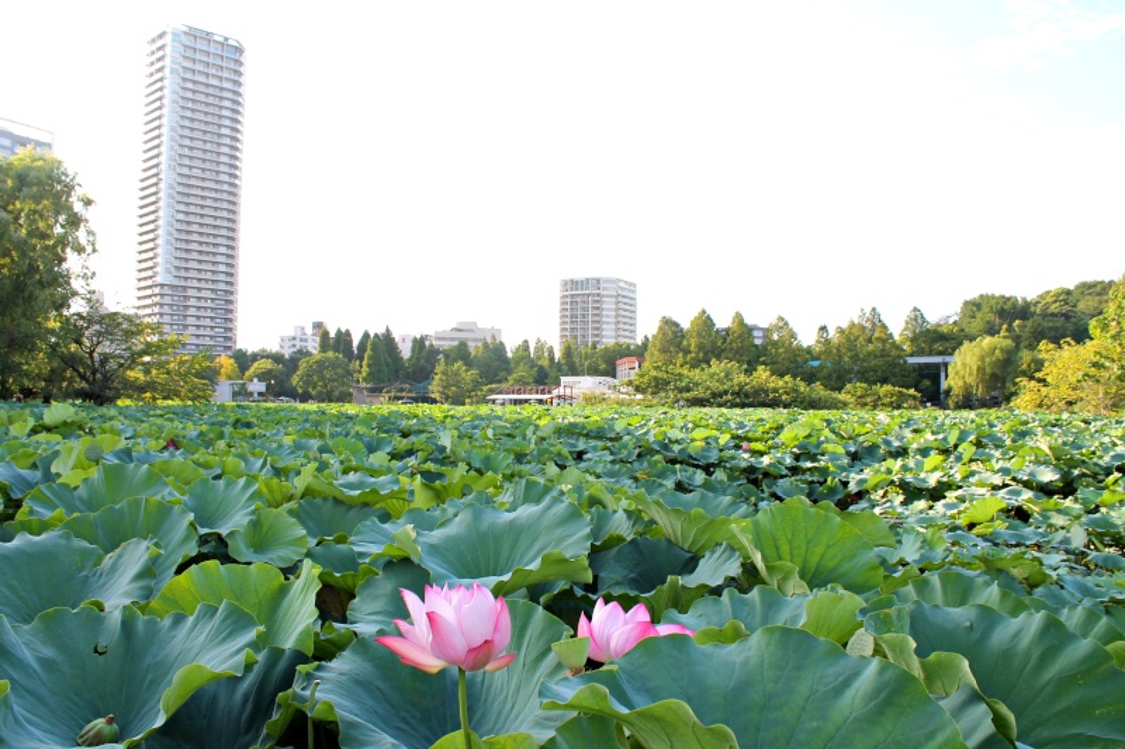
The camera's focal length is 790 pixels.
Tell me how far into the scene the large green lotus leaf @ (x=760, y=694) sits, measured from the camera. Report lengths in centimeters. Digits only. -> 112.4
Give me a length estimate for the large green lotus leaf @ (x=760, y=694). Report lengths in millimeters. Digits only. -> 583
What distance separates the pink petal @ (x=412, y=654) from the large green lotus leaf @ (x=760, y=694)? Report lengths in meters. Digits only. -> 0.501
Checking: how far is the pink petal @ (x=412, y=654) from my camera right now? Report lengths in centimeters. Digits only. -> 114.4
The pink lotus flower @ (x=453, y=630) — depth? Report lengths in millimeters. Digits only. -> 1142
